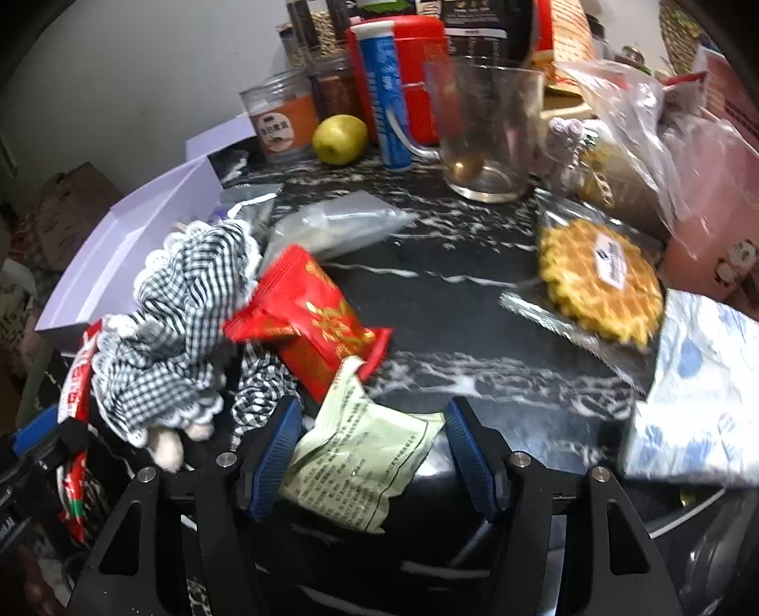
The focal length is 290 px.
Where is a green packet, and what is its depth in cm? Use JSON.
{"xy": [362, 452], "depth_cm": 10.4}
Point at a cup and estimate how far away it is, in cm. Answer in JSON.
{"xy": [486, 107], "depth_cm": 13.5}
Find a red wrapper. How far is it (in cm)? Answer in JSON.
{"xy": [299, 311], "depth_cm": 11.8}
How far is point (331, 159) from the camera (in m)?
0.259
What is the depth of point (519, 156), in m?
0.162
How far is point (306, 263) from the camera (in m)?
0.132
